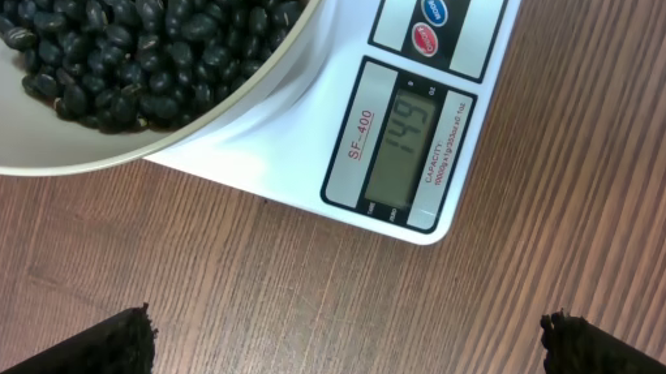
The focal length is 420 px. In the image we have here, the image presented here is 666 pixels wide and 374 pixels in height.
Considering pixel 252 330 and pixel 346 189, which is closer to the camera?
pixel 346 189

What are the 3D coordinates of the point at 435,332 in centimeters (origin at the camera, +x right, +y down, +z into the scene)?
(5.1, 7.2, 20.7)

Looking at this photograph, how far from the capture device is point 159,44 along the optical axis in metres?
0.159

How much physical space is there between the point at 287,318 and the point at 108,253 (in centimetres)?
9.6

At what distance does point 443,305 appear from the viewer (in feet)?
0.678

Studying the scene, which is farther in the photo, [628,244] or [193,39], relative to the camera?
[628,244]

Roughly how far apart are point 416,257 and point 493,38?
0.357 ft

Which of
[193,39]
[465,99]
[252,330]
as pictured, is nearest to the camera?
[193,39]

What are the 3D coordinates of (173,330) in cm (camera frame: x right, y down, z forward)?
(-8.0, 7.2, 21.8)

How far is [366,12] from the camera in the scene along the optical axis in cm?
18.5

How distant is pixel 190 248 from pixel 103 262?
0.149 ft

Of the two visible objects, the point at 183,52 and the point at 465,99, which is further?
the point at 465,99

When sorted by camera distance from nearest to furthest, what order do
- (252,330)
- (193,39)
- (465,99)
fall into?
(193,39)
(465,99)
(252,330)

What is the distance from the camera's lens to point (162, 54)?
0.159 metres

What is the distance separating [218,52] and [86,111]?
0.056 m

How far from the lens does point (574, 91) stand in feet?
0.656

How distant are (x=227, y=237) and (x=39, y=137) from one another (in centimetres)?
9.1

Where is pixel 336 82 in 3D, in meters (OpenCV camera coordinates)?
(0.002, -0.046, 0.187)

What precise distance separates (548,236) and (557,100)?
2.64 inches

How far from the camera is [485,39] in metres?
0.187

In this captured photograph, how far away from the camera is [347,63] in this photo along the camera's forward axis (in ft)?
0.611

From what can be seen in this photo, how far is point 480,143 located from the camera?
0.204m

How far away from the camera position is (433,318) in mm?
207
